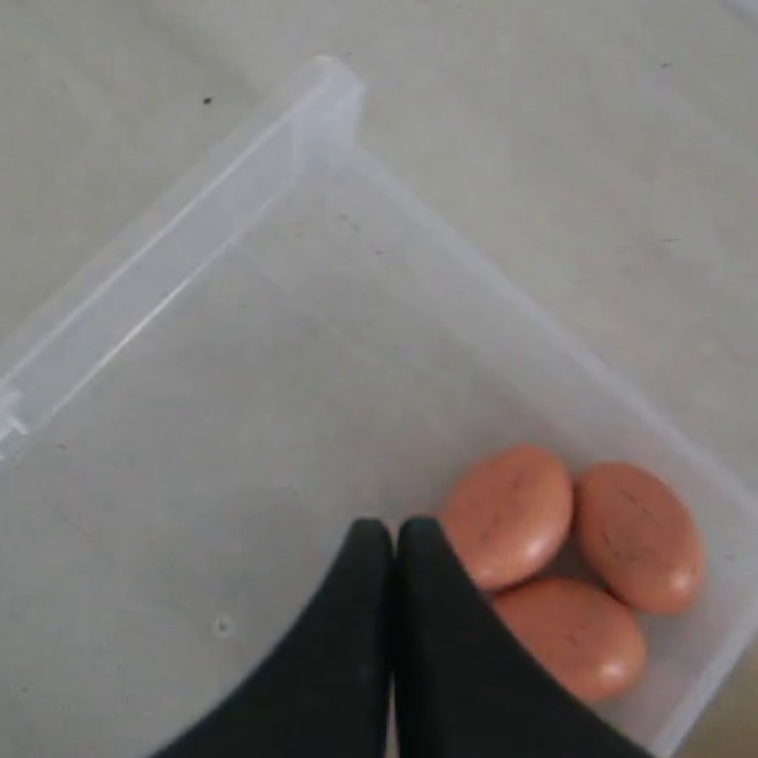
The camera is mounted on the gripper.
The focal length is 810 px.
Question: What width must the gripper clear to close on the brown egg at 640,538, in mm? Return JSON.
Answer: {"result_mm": 40}

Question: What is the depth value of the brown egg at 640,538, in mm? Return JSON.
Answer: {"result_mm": 287}

